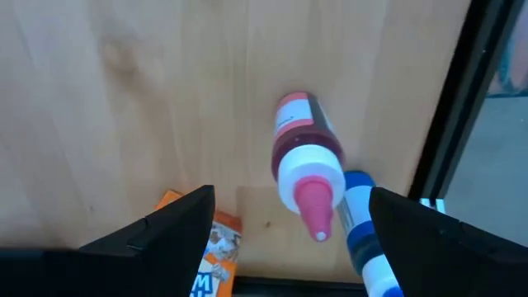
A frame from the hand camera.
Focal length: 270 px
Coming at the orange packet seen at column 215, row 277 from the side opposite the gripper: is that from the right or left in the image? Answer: Left.
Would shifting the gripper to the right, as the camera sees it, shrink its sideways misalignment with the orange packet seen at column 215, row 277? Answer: No.
